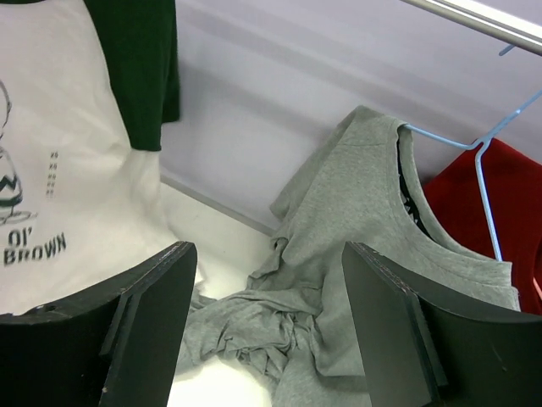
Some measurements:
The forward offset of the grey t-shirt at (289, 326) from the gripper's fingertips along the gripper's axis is 0.124 metres.
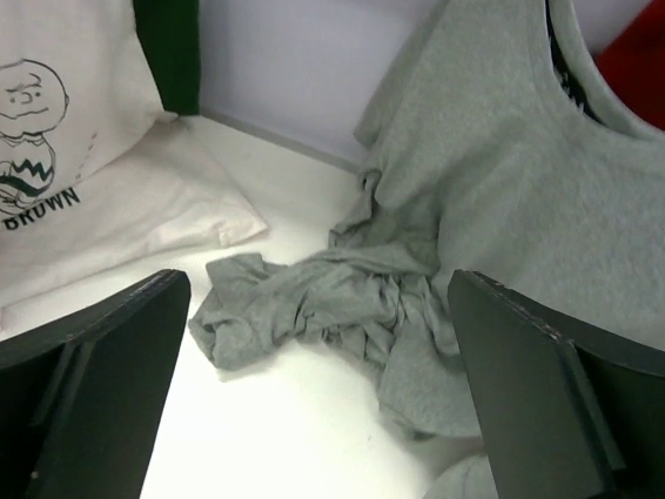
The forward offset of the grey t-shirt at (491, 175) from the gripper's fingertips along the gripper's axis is 0.215 metres.
